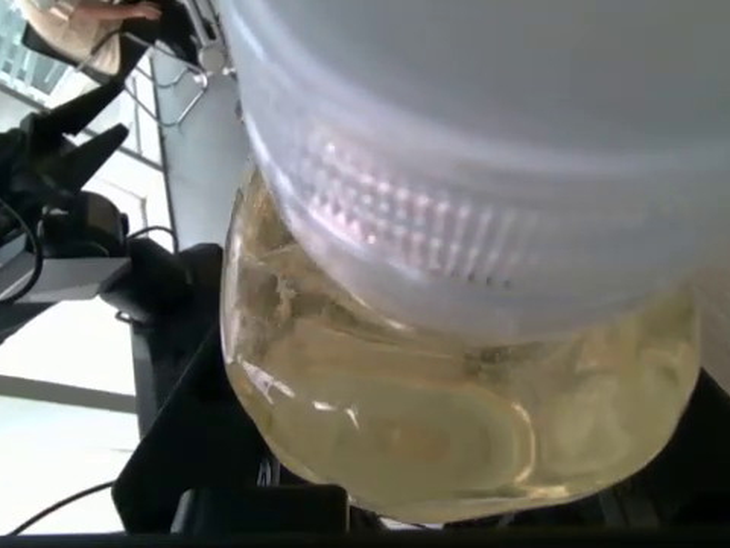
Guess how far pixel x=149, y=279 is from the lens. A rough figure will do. Pixel x=149, y=279 sits about 52 cm away.
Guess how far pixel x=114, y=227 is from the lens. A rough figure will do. Pixel x=114, y=227 sits about 50 cm away.
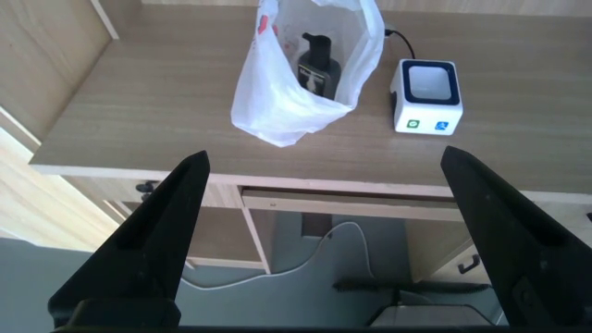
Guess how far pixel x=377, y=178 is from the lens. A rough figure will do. Pixel x=377, y=178 sits about 46 cm away.
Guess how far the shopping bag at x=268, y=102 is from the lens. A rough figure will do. The shopping bag at x=268, y=102 sits about 39 cm away.
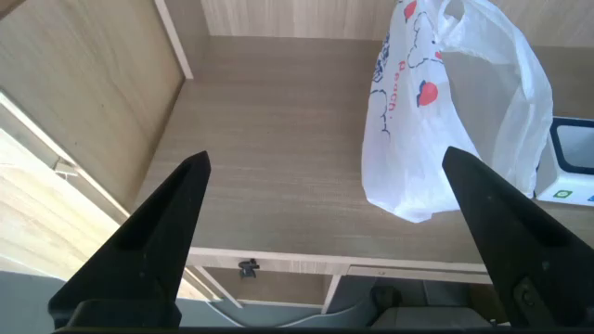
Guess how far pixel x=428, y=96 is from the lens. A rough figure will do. Pixel x=428, y=96 sits about 33 cm away.
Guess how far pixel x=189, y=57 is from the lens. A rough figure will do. Pixel x=189, y=57 sits about 56 cm away.
